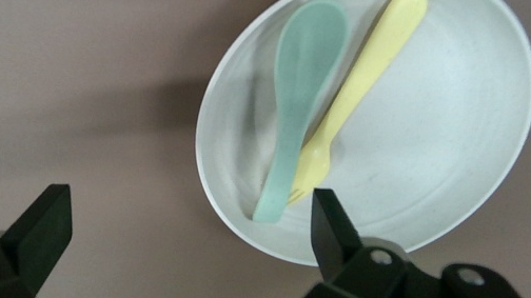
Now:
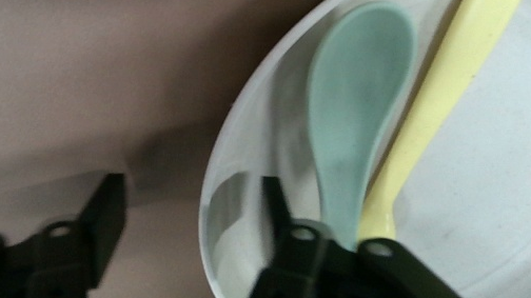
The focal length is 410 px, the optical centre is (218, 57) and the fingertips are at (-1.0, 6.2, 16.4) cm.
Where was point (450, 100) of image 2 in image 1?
[374, 74]
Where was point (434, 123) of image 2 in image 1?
[362, 89]
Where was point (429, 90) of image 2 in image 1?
[360, 65]
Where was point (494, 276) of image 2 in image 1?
[401, 214]
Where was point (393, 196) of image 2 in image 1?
[330, 138]
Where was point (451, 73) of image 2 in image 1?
[375, 55]
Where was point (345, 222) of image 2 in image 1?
[291, 146]
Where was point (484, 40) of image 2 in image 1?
[400, 36]
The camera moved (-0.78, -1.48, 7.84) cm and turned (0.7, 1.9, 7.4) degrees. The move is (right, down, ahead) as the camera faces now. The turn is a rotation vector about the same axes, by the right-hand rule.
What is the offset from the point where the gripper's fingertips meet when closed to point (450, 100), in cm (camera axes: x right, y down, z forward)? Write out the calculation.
Same point in image 1: (374, 74)
Lens distortion: small
With the camera's turn undone = (374, 74) rotated by (-0.7, -1.9, -7.4) degrees = (360, 60)
Shift in x = 360 − 450 = -90 px
Pixels from centre = 360 − 218 = 142 px
Depth = (focal length × move right − pixels from centre × move ahead) / shift = (410 × (-0.78) − 142 × 7.84) / (-90) = (-319.8 − 1113.28) / (-90) = -1433.08 / (-90) = 15.9 cm
Right of the camera = (x − centre x) × depth / focal length = (450 − 218) × 15.9 / 410 = 9.0 cm
Down from the camera = (y − centre y) × depth / focal length = (100 − 57) × 15.9 / 410 = 1.7 cm
From the fingertips = (right, down, depth) − fingertips = (9.0, 1.7, 15.9) − (-1.0, 6.2, 16.4) = (10.0, -4.5, -0.5) cm
Between the fingers? no
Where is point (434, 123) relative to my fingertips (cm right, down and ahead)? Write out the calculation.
Same point in image 1: (362, 89)
Lens distortion: small
With the camera's turn undone = (362, 89) rotated by (-0.7, -1.9, -7.4) degrees = (350, 76)
Shift in x = 350 − 434 = -84 px
Pixels from centre = 350 − 218 = 132 px
Depth = (focal length × move right − pixels from centre × move ahead) / shift = (410 × (-0.78) − 132 × 7.84) / (-84) = (-319.8 − 1034.88) / (-84) = -1354.68 / (-84) = 16.1 cm
Right of the camera = (x − centre x) × depth / focal length = (434 − 218) × 16.1 / 410 = 8.5 cm
Down from the camera = (y − centre y) × depth / focal length = (123 − 57) × 16.1 / 410 = 2.6 cm
From the fingertips = (right, down, depth) − fingertips = (8.5, 2.6, 16.1) − (-1.0, 6.2, 16.4) = (9.5, -3.6, -0.3) cm
Between the fingers? no
